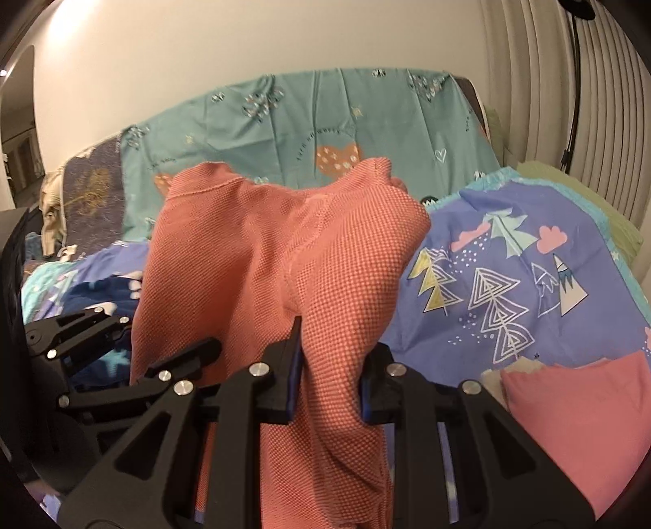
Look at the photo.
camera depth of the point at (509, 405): 152 millimetres
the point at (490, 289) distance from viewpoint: 336 millimetres
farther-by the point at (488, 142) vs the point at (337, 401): 568 millimetres
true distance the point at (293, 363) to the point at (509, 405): 215 millimetres
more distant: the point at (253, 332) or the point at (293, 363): The point at (253, 332)
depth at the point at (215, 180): 171 millimetres
